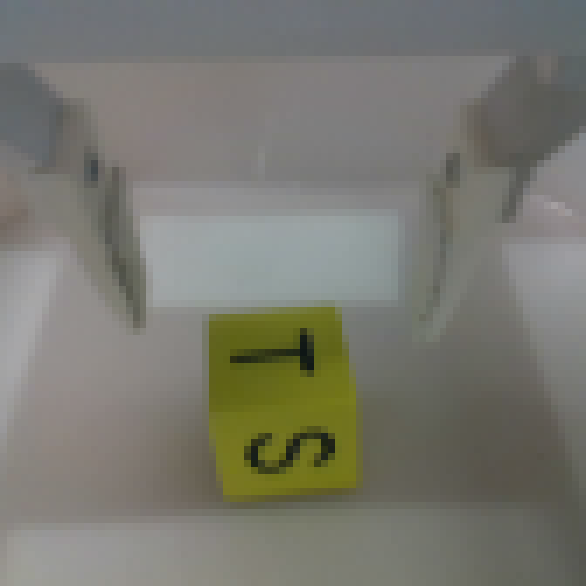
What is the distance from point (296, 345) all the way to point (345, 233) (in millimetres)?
96

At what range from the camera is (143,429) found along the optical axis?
206 mm

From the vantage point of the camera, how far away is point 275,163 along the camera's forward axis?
278 mm

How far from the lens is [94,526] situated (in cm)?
18.5

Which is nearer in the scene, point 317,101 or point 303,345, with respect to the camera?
point 303,345

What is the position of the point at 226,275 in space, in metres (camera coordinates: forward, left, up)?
(0.250, 0.025, 0.006)

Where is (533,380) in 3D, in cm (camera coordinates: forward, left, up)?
(21.9, -6.9, -2.6)

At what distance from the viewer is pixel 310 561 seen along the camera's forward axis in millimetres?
180

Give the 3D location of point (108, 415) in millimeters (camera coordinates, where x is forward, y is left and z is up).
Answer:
(210, 55, -35)

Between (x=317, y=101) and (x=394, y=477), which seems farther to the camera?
(x=317, y=101)

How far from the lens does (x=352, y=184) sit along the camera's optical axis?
28.1 cm

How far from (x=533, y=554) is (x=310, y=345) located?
7.6 cm

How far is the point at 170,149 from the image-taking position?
276 millimetres

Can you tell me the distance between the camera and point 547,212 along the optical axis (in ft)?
0.884

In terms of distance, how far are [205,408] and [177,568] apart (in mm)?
47

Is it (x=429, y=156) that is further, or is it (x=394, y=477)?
(x=429, y=156)

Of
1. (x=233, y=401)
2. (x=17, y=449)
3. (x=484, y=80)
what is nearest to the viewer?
(x=233, y=401)

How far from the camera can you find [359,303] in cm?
24.0

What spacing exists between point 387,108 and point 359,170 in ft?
0.087

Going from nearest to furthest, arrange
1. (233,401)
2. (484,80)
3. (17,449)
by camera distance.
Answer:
(233,401), (17,449), (484,80)

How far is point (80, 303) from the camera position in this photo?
9.54 inches

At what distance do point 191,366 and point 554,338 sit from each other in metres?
0.113

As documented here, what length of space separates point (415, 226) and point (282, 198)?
0.051 meters
